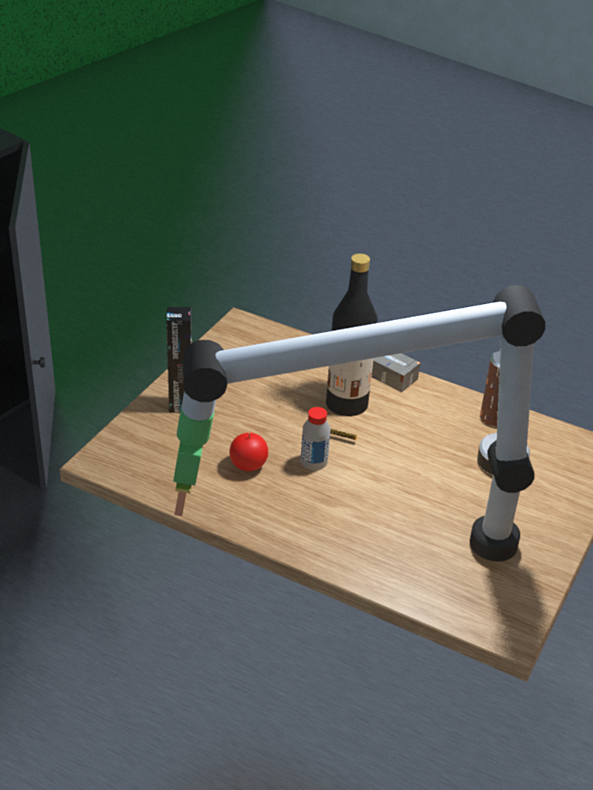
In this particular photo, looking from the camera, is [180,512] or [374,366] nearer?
[180,512]

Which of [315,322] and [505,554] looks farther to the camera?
[315,322]

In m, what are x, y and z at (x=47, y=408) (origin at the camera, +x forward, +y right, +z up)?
(3.119, -0.671, -0.036)

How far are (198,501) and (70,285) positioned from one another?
210.2 cm

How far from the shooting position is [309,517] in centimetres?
183.3

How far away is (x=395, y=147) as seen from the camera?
4.70 metres

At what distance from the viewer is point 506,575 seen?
5.752 ft

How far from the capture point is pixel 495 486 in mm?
1709

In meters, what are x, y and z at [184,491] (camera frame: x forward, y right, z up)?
(1.603, -0.155, -0.133)

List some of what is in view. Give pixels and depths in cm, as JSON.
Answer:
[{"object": "box", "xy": [396, 371], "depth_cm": 208.0}]

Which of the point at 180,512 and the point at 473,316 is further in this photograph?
the point at 180,512

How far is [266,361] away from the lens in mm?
1495

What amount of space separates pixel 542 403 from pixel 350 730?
4.305 feet

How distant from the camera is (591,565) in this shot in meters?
2.91

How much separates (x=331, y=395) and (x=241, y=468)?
0.23m

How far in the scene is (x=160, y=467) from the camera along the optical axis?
190.9 centimetres

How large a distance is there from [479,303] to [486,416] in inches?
72.98

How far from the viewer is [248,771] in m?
2.40
